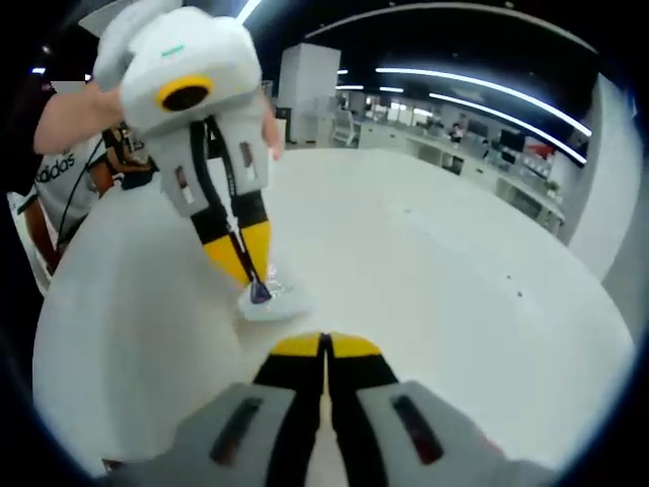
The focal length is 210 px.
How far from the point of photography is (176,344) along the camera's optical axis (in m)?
0.120

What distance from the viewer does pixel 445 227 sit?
12.44 inches

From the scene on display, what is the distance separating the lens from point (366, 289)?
0.192 m

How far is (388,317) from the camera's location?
0.168 metres

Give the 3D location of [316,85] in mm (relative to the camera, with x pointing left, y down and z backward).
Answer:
(140, -3268, -3637)

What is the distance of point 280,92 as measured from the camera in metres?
3.977

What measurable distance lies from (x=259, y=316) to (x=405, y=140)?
268.3 cm

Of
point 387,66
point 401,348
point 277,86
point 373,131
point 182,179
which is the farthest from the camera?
point 277,86

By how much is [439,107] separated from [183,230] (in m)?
5.277

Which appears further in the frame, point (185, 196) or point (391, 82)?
point (391, 82)

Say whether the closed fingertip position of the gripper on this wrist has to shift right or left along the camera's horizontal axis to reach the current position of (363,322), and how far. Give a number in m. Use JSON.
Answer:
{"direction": "right", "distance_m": 0.021}

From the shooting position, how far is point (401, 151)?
2.360m

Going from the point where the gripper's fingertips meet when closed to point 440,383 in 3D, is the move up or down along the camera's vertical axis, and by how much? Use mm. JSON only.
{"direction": "down", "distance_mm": 51}

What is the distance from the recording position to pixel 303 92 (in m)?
3.647

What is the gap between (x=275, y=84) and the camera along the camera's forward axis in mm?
4115

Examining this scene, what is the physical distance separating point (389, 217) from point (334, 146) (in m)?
3.426

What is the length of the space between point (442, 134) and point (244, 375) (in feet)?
16.375

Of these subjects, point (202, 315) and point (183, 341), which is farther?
point (202, 315)

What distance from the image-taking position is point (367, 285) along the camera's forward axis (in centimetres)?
19.7

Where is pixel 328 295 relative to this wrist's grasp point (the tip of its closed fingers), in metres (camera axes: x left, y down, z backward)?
(0.007, -0.007, -0.055)

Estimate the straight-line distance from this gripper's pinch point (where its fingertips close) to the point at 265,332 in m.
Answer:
0.060

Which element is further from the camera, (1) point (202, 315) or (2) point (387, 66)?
(2) point (387, 66)

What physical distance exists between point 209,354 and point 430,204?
43.7 centimetres

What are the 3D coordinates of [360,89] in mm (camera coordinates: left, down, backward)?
(-946, -3861, -4410)

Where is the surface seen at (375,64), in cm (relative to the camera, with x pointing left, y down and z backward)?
(-125.3, -423.2, -370.3)

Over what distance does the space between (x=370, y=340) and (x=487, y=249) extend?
27.5cm

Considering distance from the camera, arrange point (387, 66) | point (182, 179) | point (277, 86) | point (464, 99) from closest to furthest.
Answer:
1. point (182, 179)
2. point (464, 99)
3. point (387, 66)
4. point (277, 86)
